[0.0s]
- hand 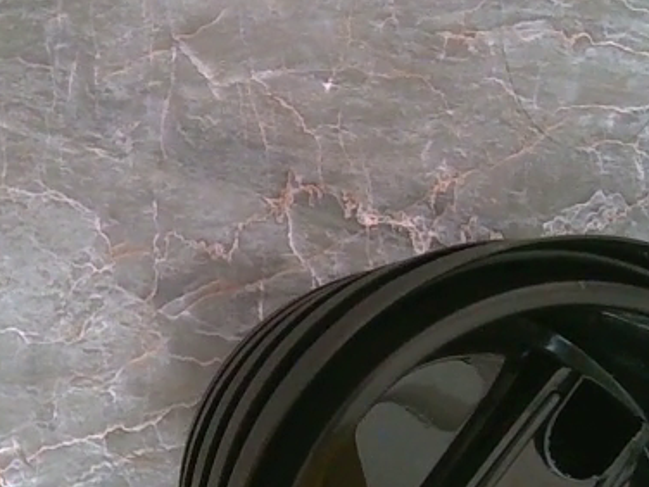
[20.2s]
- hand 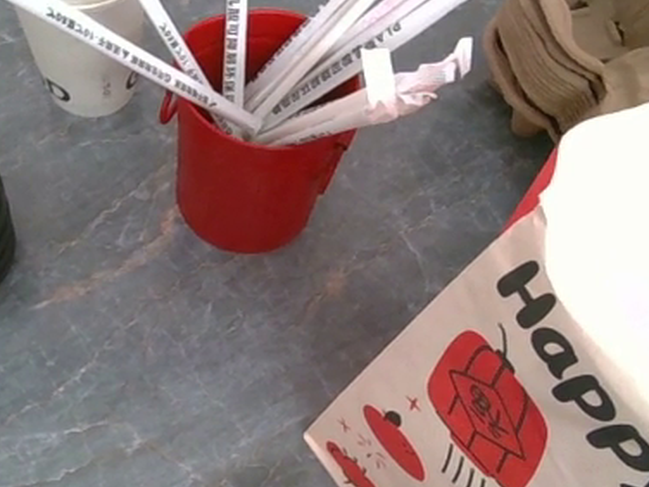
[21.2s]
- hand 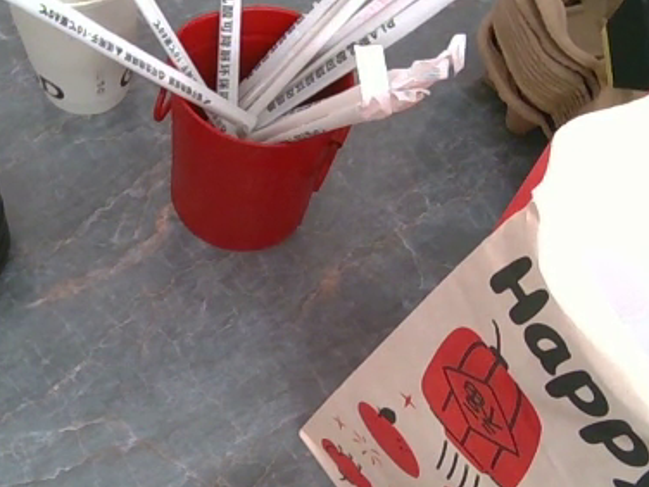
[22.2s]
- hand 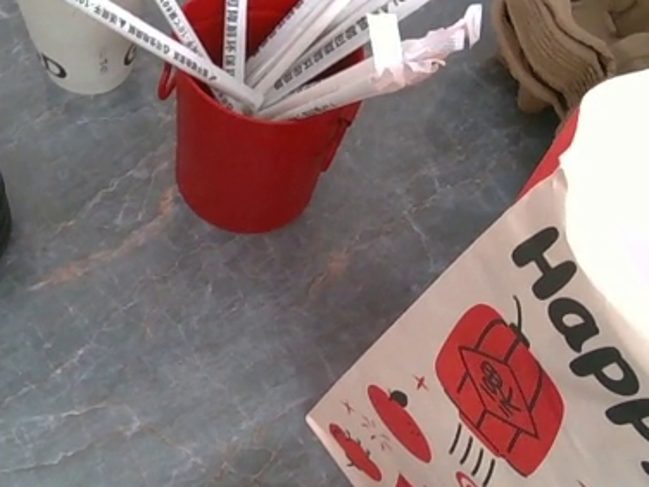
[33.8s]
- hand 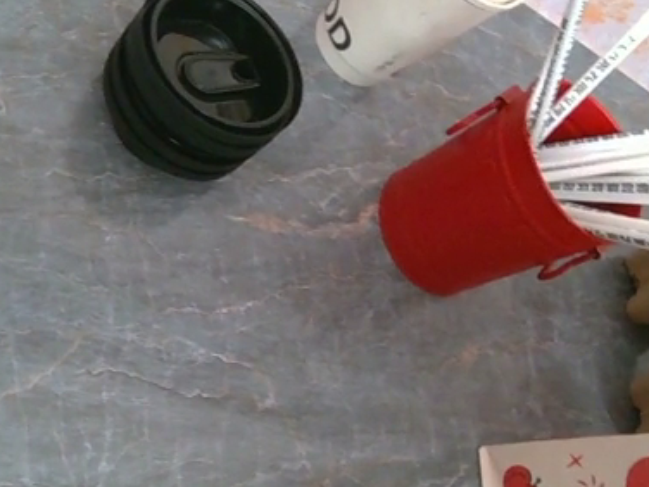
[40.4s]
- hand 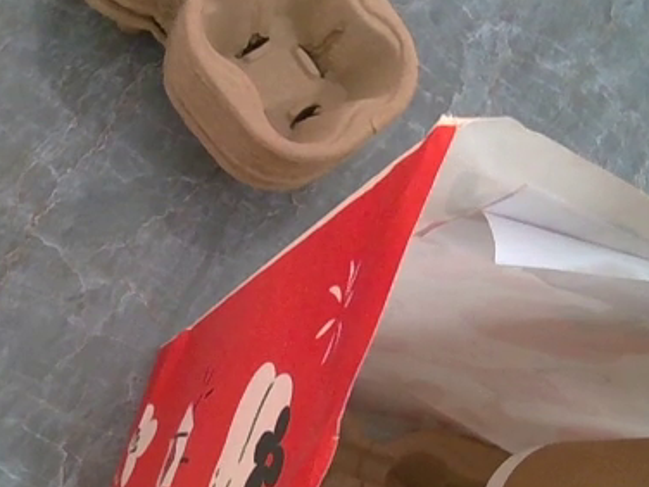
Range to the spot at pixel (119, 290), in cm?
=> 34.6 centimeters
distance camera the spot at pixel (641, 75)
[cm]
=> 54.0 centimeters
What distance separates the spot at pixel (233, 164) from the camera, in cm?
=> 33.2 centimeters
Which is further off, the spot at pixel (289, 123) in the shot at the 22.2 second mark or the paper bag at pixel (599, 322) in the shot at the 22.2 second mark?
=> The spot at pixel (289, 123) in the shot at the 22.2 second mark
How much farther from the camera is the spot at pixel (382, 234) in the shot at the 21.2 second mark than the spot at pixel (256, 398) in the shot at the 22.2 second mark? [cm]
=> 8.1 centimeters
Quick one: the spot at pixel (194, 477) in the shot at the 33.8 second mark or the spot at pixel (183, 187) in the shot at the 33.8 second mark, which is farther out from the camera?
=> The spot at pixel (183, 187) in the shot at the 33.8 second mark
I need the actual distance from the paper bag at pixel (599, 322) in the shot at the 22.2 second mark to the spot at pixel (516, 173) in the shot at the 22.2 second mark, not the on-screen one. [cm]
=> 35.3 centimeters
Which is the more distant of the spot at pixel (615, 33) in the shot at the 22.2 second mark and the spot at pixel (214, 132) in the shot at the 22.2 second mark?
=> The spot at pixel (615, 33) in the shot at the 22.2 second mark
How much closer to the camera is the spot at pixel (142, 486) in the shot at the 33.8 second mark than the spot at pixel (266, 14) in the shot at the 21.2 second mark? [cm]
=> 8.2 centimeters
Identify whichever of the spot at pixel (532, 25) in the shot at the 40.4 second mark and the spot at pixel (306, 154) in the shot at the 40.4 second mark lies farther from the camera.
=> The spot at pixel (532, 25) in the shot at the 40.4 second mark
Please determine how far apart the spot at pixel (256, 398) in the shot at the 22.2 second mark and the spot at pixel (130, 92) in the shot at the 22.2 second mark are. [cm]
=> 22.5 centimeters
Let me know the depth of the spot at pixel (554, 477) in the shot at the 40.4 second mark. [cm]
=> 21.2 centimeters
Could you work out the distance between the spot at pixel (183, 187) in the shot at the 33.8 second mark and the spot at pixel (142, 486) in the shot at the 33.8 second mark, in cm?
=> 15.5 centimeters
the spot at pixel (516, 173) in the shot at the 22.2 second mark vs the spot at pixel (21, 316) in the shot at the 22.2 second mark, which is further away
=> The spot at pixel (516, 173) in the shot at the 22.2 second mark
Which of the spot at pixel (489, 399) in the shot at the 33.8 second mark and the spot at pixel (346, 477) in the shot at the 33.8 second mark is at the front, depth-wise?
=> The spot at pixel (346, 477) in the shot at the 33.8 second mark
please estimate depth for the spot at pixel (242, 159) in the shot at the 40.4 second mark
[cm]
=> 32.5 centimeters
